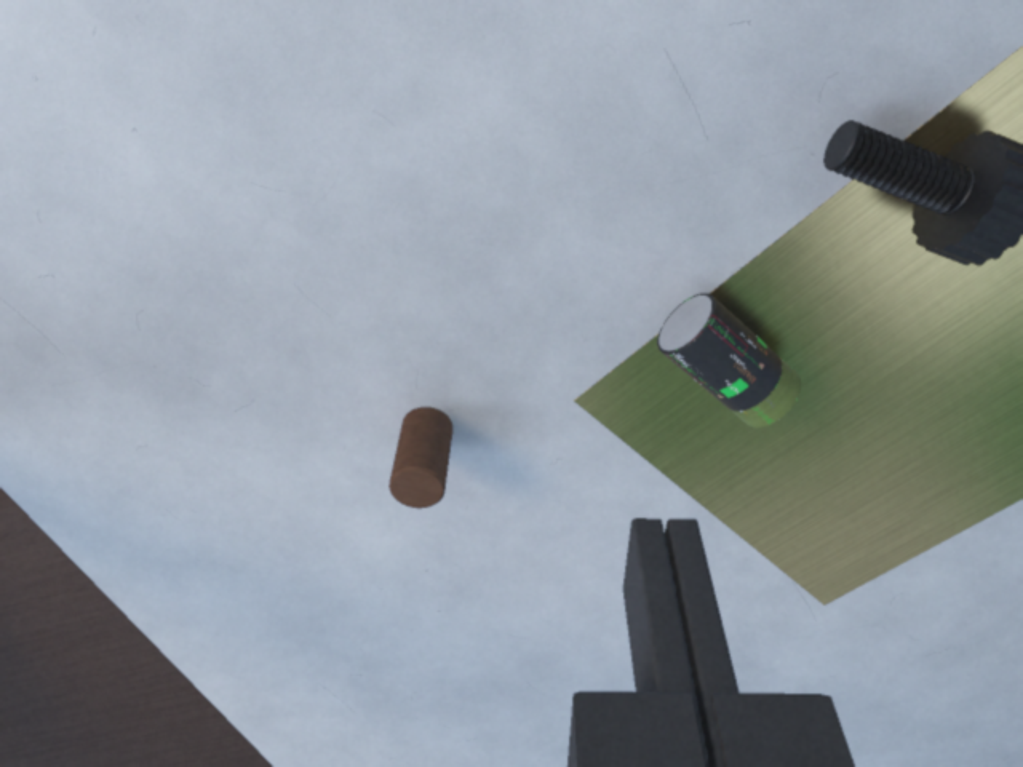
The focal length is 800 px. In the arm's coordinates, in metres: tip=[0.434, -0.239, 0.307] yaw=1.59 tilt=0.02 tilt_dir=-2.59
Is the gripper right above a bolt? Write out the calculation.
Bolt: pixel (951, 192)
Going straight down, the gripper lands at: (584, 125)
Gap right in the image ≈ 0.135 m
Gap up in the image ≈ -0.014 m
Image right, in the arm's axes = (cos(yaw), sin(yaw)) = (cos(1.59), sin(1.59)) = (-0.019, 1.000)
Image up, in the arm's axes = (-sin(yaw), cos(yaw)) = (-1.000, -0.019)
Move = gap right · image right + gap up · image up = 0.135 · (-0.019, 1.000) + (-0.014) · (-1.000, -0.019) = (0.011, 0.135) m
Target = tip + move = (0.434, -0.239) + (0.011, 0.135) = (0.445, -0.104) m
Distance to move = √(0.011² + 0.135²) = 0.135 m
Lined up (within 0.02 m)? 0.135 ≥ 0.02, so no
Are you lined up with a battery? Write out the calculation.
Battery: pixel (729, 360)
Going straight down, the gripper lands at: (584, 125)
Gap right in the image ≈ 0.064 m
Gap up in the image ≈ -0.090 m
Image right, in the arm's axes = (cos(yaw), sin(yaw)) = (cos(1.59), sin(1.59)) = (-0.019, 1.000)
Image up, in the arm's axes = (-sin(yaw), cos(yaw)) = (-1.000, -0.019)
Move = gap right · image right + gap up · image up = 0.064 · (-0.019, 1.000) + (-0.090) · (-1.000, -0.019) = (0.089, 0.066) m
Target = tip + move = (0.434, -0.239) + (0.089, 0.066) = (0.523, -0.173) m
Distance to move = √(0.089² + 0.066²) = 0.111 m
Lined up (within 0.02 m)? 0.111 ≥ 0.02, so no
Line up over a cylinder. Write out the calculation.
Cylinder: pixel (422, 457)
Going straight down, the gripper lands at: (584, 125)
Gap right in the image ≈ -0.071 m
Gap up in the image ≈ -0.141 m
Image right, in the arm's axes = (cos(yaw), sin(yaw)) = (cos(1.59), sin(1.59)) = (-0.019, 1.000)
Image up, in the arm's axes = (-sin(yaw), cos(yaw)) = (-1.000, -0.019)
Move = gap right · image right + gap up · image up = -0.071 · (-0.019, 1.000) + (-0.141) · (-1.000, -0.019) = (0.142, -0.068) m
Target = tip + move = (0.434, -0.239) + (0.142, -0.068) = (0.576, -0.307) m
Distance to move = √(0.142² + (-0.068)²) = 0.157 m
Already lined up (within 0.02 m)? 0.157 ≥ 0.02, so no
